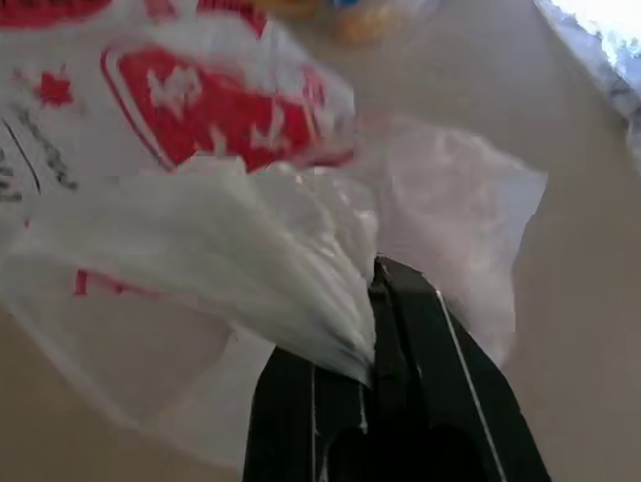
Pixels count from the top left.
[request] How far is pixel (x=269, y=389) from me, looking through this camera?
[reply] 0.060 m
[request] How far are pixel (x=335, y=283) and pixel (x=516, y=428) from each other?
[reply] 0.029 m
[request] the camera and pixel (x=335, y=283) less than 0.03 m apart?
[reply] No
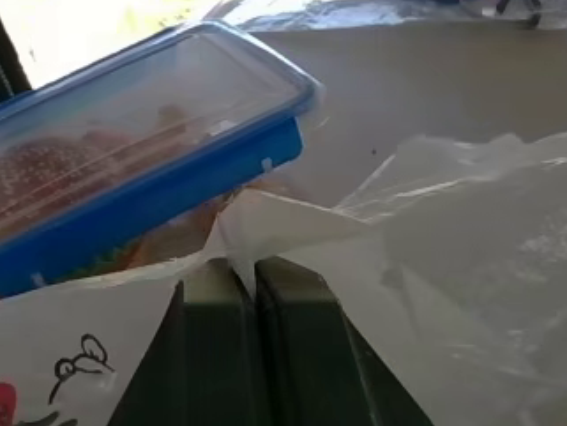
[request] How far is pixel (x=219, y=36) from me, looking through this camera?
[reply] 0.404 m
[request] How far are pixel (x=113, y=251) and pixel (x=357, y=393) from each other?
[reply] 0.238 m
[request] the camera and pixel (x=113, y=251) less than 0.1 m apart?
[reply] No
